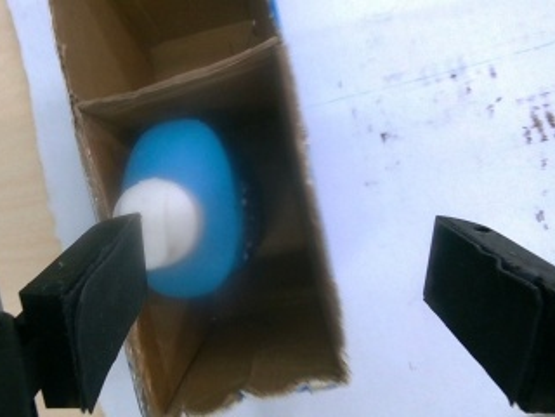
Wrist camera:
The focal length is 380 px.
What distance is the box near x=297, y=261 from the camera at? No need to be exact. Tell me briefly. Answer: Maybe 327 mm.
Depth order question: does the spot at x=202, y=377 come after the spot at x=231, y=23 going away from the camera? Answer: no
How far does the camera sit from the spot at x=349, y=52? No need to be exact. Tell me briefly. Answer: Somewhere near 327 mm.
